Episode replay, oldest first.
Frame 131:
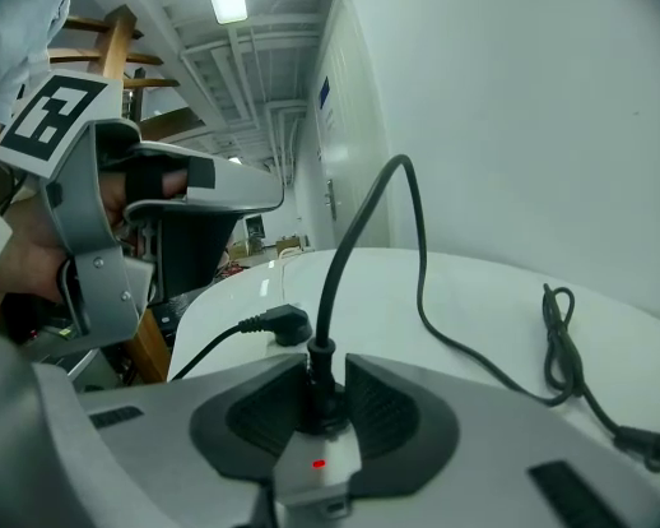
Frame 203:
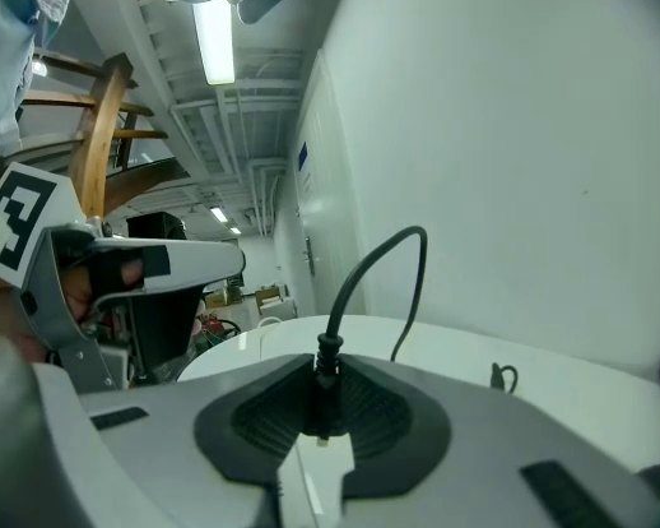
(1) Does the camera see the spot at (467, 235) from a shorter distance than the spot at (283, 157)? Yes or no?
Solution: yes
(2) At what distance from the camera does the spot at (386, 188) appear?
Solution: 0.532 m
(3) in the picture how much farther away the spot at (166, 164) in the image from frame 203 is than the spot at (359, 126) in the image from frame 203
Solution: 0.727 m
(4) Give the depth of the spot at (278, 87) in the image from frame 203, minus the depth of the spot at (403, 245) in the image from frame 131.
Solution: 0.305 m
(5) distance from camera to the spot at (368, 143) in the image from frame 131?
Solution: 0.871 m
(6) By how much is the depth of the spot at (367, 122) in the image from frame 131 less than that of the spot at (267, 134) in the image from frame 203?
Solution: 0.816 m
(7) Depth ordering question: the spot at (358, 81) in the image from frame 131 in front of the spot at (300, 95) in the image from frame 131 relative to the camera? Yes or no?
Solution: yes
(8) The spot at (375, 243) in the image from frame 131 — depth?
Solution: 0.998 m
